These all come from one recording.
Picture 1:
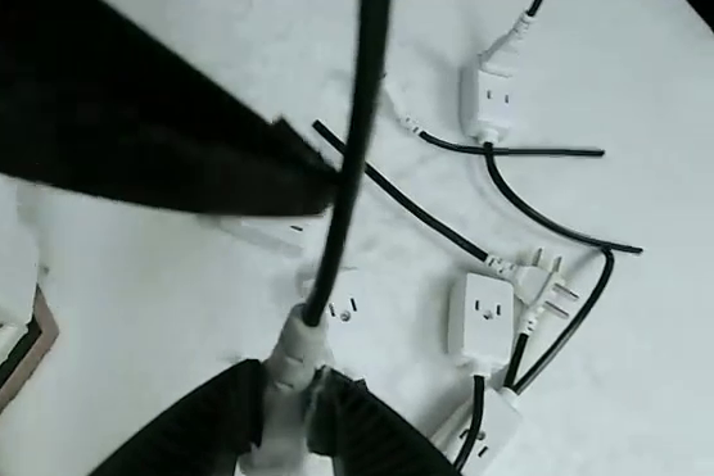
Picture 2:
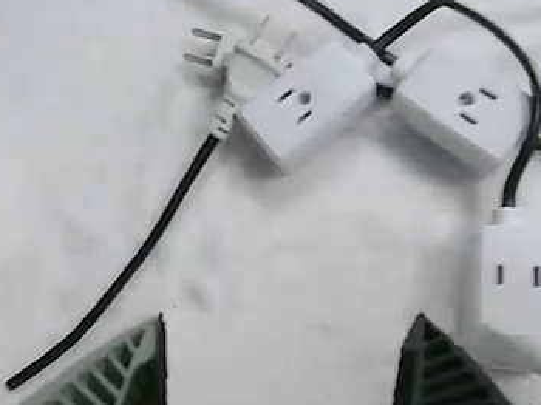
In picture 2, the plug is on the right.
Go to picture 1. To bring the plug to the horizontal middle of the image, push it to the left.
